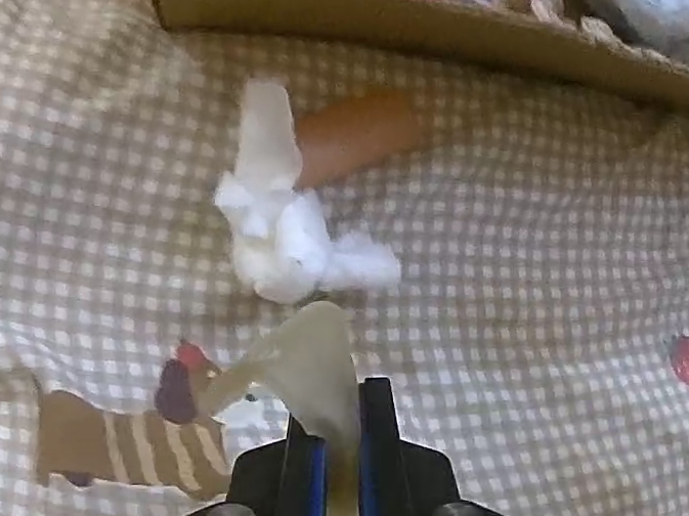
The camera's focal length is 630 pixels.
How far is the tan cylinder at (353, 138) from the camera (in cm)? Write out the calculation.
Actual size ≈ 2.4 cm
Endpoints: (340, 102), (365, 168)
Size in the image = √((365 - 340)² + (168 - 102)²) = 71 px
Distance = focal length · actual size / size in the image = 630 · 2.4 / 71 = 21.3 cm
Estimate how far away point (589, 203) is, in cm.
22.7
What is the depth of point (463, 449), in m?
0.192
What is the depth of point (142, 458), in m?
0.163
